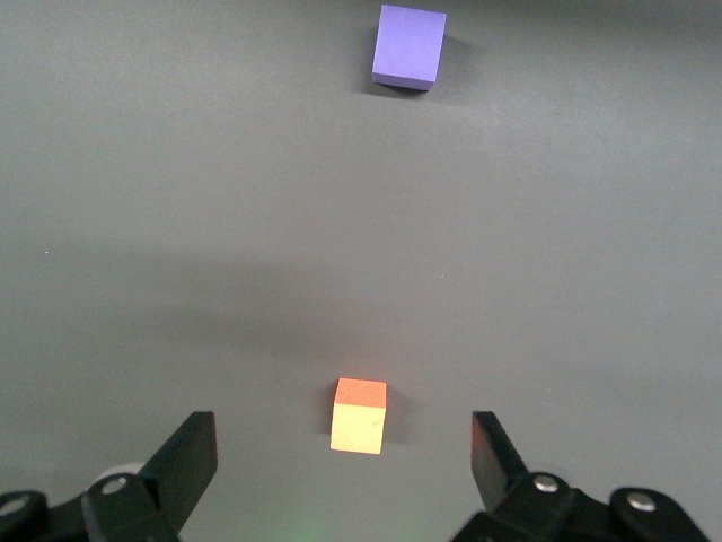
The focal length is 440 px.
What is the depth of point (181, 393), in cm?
57.0
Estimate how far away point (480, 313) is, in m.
0.525
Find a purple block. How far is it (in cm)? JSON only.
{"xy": [410, 38], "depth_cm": 40.4}
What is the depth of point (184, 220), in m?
0.514
